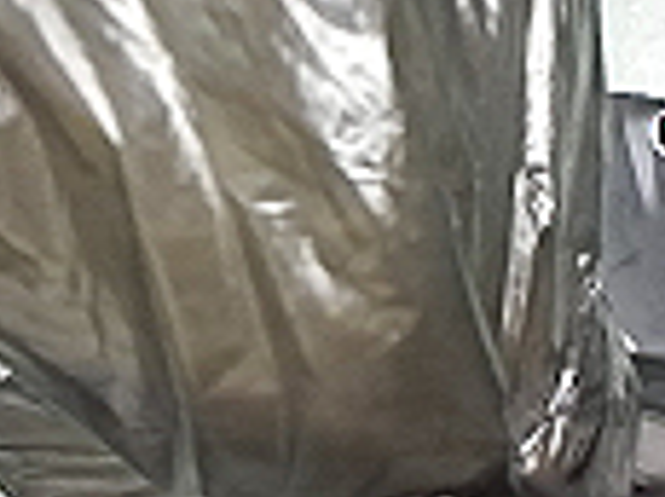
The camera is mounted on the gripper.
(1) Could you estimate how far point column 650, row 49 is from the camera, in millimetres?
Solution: around 1008 mm
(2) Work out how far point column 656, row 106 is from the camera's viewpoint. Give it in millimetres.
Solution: around 547 mm
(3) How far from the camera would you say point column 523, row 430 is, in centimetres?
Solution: around 13.1 cm
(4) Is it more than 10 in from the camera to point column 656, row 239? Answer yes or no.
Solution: yes
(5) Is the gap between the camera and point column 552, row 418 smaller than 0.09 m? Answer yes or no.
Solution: no
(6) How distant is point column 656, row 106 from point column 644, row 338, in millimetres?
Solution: around 251 mm
